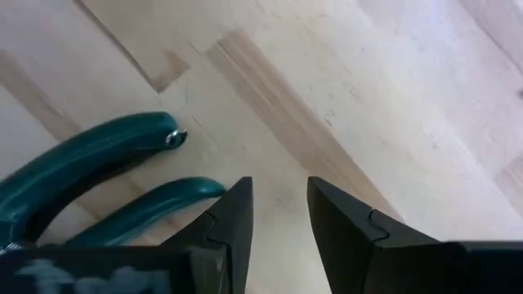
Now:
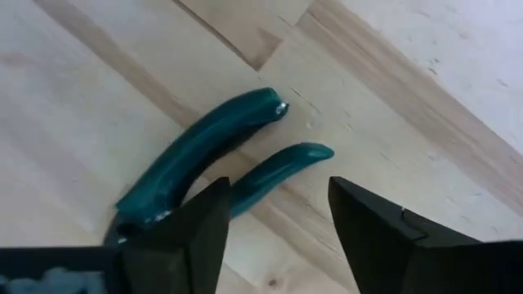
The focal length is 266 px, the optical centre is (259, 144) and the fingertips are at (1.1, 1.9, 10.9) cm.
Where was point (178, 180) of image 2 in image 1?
[36, 205]
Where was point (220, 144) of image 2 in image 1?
[102, 165]
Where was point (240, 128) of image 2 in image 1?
[129, 150]
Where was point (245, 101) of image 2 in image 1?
[138, 122]
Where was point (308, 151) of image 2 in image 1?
[199, 186]
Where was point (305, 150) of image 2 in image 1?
[196, 185]
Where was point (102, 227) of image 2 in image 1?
out of view
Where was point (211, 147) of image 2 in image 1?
[90, 167]
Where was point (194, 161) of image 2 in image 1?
[64, 183]
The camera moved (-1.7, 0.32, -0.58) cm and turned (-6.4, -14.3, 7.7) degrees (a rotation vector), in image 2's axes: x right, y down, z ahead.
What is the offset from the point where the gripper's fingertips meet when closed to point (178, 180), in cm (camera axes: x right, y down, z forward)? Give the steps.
In image 1: (36, 205)
Lens distortion: small
Without the rotation = (36, 205) rotated by (6.4, 14.3, -7.7) degrees = (140, 188)
Shift in x = 140 - 178 = -38 px
Pixels from centre = 140 - 259 = -119 px
Depth = (focal length * move right - pixels from centre * move ahead) / shift = (266 * (-1.7) - (-119) * (-0.58)) / (-38) = (-452.2 - 69.02) / (-38) = -521.22 / (-38) = 13.7 cm
Right of the camera = (x - centre x) * depth / focal length = (178 - 259) * 13.7 / 266 = -4.2 cm
Down from the camera = (y - centre y) * depth / focal length = (180 - 144) * 13.7 / 266 = 1.9 cm
From the fingertips = (right, down, depth) - fingertips = (-4.2, 1.9, 13.7) - (1.1, 1.9, 10.9) = (-5.3, 0.0, 2.8) cm
Between the fingers? no
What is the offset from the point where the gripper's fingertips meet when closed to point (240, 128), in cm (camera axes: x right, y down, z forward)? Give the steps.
In image 1: (129, 150)
Lens distortion: small
Without the rotation = (129, 150) rotated by (6.4, 14.3, -7.7) degrees = (203, 133)
Shift in x = 203 - 240 = -37 px
Pixels from centre = 203 - 259 = -56 px
Depth = (focal length * move right - pixels from centre * move ahead) / shift = (266 * (-1.7) - (-56) * (-0.58)) / (-37) = (-452.2 - 32.48) / (-37) = -484.68 / (-37) = 13.1 cm
Right of the camera = (x - centre x) * depth / focal length = (240 - 259) * 13.1 / 266 = -0.9 cm
Down from the camera = (y - centre y) * depth / focal length = (128 - 144) * 13.1 / 266 = -0.8 cm
From the fingertips = (right, down, depth) - fingertips = (-0.9, -0.8, 13.1) - (1.1, 1.9, 10.9) = (-2.0, -2.7, 2.2) cm
Between the fingers? no
